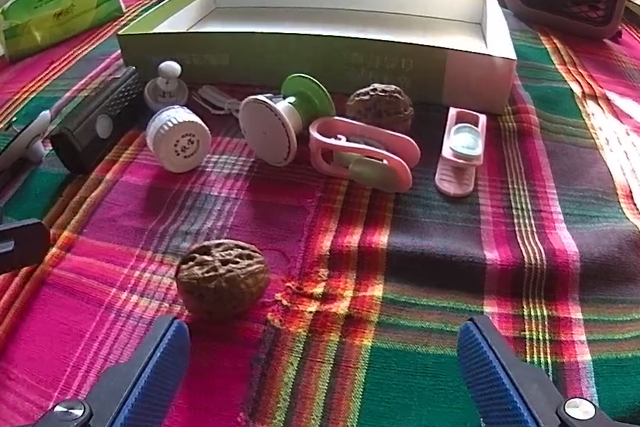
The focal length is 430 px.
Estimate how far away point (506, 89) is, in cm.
21.0
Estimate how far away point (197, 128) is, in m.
0.19
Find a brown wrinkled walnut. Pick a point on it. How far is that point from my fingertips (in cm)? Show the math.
Where the fingertips would meet: pixel (322, 328), depth ≈ 12.9 cm
Brown wrinkled walnut: pixel (222, 278), depth ≈ 12.5 cm
Ahead = object depth - fingertip depth = 12.5 - 12.9 = -0.4 cm
Right of the fingertips ≈ -3.0 cm
Down from the fingertips ≈ -1.6 cm
Total distance = sqrt(ahead^2 + right^2 + down^2) = sqrt((-0.4)^2 + (-3.0)^2 + (-1.6)^2) = 3.4 cm
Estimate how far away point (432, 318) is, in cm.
13.7
